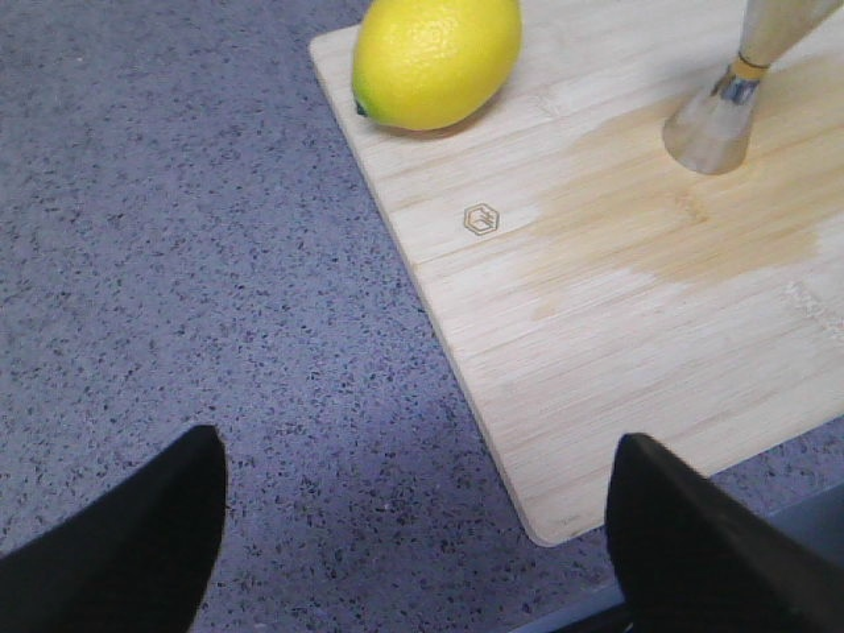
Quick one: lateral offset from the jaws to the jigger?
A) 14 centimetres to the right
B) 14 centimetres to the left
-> A)
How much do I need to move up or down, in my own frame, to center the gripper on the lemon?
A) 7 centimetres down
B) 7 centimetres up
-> B)
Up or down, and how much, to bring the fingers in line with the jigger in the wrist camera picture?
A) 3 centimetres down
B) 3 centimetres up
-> B)
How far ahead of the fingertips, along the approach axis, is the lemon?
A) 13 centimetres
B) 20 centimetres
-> B)
